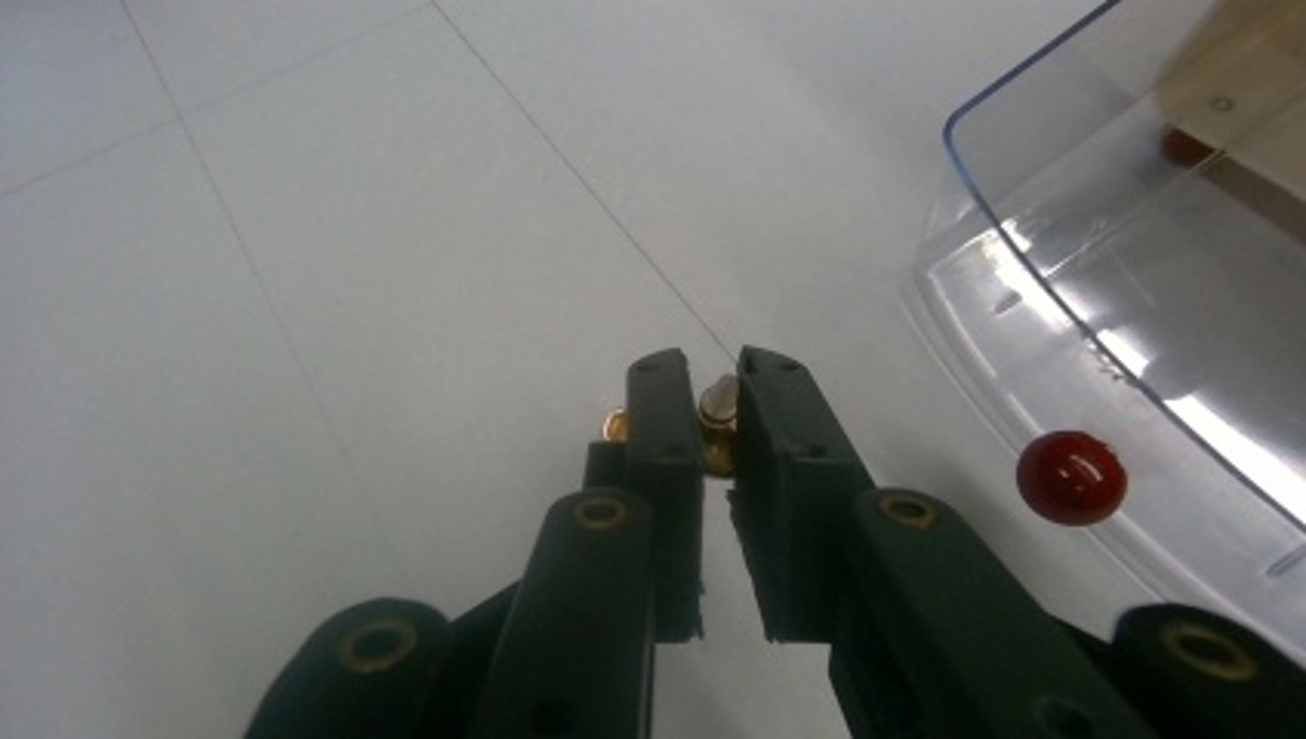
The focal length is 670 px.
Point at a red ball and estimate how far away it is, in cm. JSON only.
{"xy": [1073, 478], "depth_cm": 11.7}
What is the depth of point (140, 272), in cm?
18.8
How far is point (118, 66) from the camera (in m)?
0.227
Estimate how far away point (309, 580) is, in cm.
14.8
